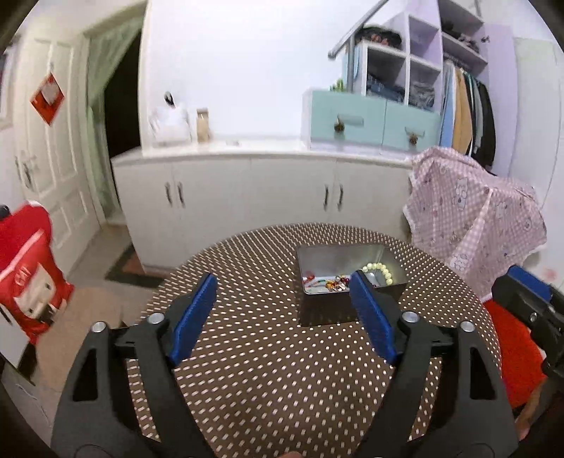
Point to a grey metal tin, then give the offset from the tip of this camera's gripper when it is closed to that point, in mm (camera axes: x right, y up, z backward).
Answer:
(324, 258), offset (63, -27, -195)

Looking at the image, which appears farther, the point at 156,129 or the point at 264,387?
the point at 156,129

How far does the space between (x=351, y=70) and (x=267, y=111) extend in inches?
22.20

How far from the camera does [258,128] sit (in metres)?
1.256

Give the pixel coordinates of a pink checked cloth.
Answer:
(472, 211)

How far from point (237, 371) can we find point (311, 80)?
137.6 centimetres

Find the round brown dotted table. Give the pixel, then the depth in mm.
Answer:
(268, 380), 188 mm

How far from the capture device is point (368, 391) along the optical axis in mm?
169

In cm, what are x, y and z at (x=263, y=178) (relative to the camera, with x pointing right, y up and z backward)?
(-8.5, 17.4, -93.5)

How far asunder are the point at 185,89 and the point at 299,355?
146.9 centimetres

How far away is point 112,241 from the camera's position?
4.863 ft

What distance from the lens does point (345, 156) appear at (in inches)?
35.48

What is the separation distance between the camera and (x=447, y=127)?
834mm

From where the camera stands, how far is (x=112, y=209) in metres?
1.808

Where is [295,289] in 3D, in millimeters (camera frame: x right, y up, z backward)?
(18, -101, -300)

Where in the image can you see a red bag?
[25,260]

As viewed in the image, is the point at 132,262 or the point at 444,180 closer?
the point at 444,180

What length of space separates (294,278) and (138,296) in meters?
1.190

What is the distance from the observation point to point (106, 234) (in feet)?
5.105

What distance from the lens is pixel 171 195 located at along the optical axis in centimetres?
96.0

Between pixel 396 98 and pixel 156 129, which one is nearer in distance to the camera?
pixel 396 98

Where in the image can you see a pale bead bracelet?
(382, 269)
